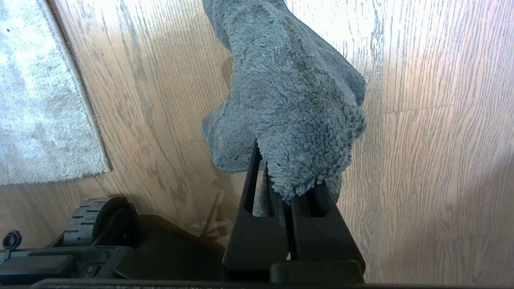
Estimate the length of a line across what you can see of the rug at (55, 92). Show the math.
Actual size: about 28.8 cm
Opposite edges: (55, 20), (55, 181)
Size in pixels = 181 - 20 = 161 px
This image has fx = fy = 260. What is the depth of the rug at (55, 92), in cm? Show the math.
Distance from the camera = focal length * actual size / size in pixels = 260 * 28.8 / 161 = 46.5 cm
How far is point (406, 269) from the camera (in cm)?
60.6
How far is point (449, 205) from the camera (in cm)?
54.1
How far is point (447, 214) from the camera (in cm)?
54.9
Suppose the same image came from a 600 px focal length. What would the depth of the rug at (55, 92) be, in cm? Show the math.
Distance from the camera = focal length * actual size / size in pixels = 600 * 28.8 / 161 = 107.3 cm
